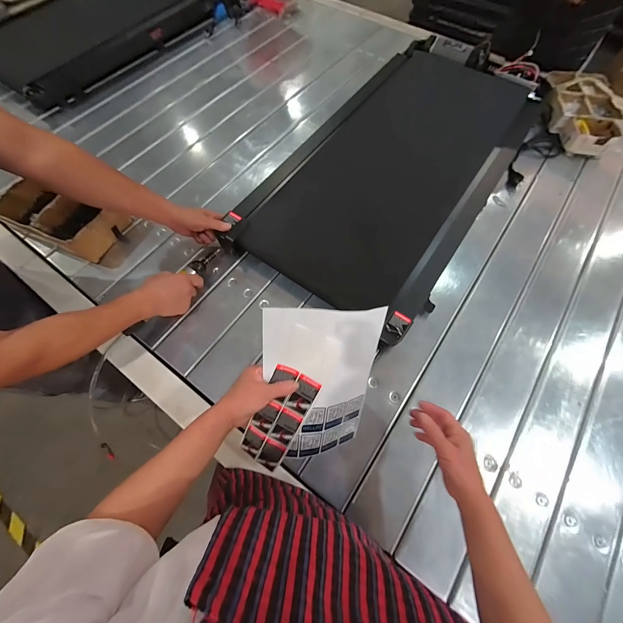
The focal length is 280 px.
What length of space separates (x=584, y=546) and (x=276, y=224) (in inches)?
34.84

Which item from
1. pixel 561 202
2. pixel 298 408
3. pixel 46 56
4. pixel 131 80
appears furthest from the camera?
pixel 46 56

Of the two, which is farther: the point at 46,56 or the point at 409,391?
the point at 46,56

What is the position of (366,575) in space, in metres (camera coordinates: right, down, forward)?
(0.044, 0.212, 0.224)

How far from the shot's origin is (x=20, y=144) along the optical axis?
18.66 inches

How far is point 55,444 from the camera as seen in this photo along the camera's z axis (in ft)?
4.644

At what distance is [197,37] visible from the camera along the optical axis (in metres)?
1.176

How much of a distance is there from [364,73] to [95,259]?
114.3 centimetres

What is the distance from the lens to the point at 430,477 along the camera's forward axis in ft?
1.695

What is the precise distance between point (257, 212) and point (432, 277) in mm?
448

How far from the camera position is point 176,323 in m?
0.637

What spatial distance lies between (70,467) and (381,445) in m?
1.709

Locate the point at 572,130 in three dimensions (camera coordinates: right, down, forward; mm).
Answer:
(794, -551, 846)

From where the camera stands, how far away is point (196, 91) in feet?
3.341

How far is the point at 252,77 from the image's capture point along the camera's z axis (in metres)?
1.042

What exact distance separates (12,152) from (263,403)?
1.960ft

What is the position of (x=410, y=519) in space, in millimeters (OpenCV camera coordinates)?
(174, 368, 492)

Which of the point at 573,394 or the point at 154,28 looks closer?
the point at 573,394

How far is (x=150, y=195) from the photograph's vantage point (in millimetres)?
593

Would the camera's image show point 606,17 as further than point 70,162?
Yes

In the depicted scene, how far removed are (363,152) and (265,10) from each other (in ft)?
3.792

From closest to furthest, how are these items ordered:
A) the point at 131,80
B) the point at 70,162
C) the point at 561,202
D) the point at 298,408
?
the point at 298,408 → the point at 70,162 → the point at 561,202 → the point at 131,80

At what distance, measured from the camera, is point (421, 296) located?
59.2cm
